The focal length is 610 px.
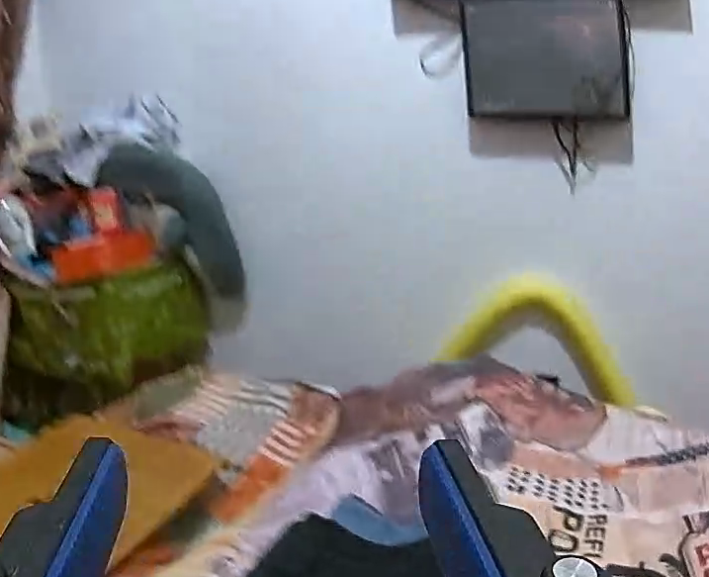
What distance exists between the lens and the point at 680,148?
4.341 ft

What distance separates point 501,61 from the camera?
4.491 ft

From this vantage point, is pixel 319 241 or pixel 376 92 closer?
pixel 376 92

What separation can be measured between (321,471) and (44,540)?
74.5 centimetres

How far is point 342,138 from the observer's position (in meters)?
1.644

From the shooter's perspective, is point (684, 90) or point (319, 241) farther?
point (319, 241)

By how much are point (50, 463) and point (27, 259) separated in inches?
35.89

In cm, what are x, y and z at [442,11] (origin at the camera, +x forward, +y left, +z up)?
(144.7, -24.3, 70.6)

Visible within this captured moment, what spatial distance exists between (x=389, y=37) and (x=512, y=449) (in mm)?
1157

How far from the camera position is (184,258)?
5.871 feet

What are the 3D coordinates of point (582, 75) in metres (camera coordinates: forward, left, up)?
(1.305, -0.548, 0.493)

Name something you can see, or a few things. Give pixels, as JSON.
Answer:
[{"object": "bedding", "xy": [288, 460]}]

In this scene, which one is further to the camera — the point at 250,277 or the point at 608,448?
the point at 250,277

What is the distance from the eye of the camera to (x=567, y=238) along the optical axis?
1496mm

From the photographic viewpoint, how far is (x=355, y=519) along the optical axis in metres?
0.669

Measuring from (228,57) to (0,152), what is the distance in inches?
33.36

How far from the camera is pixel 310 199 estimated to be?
1.727 meters

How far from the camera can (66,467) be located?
86.3 cm
